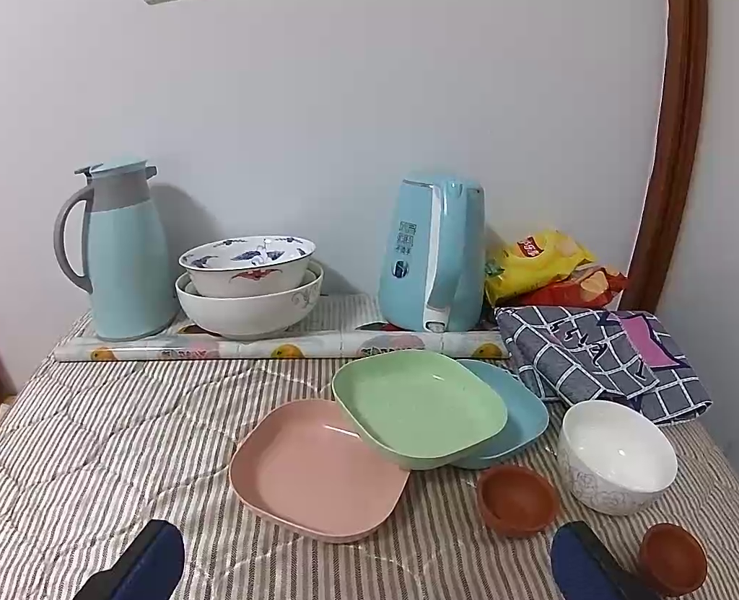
(1) how much further is the blue thermos @ x=120, y=251 than the white bowl @ x=618, y=456 from the cam
Solution: Approximately 136 mm
(2) In this picture, how far from the camera is the folded checked cloth @ x=600, y=350?
Solution: Approximately 509 mm
(3) Work out which of point x=281, y=259 and the pink plate @ x=315, y=466 is closer to the camera.
Solution: The pink plate @ x=315, y=466
(4) I want to know how far the blue kettle @ x=434, y=253 is from the camera.
Solution: Approximately 526 mm
(5) Checking: how far is the green plate @ x=418, y=411 from the white bowl @ x=618, y=456?
Solution: Approximately 208 mm
(6) Does the camera see point x=403, y=466 from a shorter distance than the green plate @ x=418, y=411?
Solution: Yes
(7) What's the camera depth reading for point x=181, y=340?
Solution: Approximately 515 mm
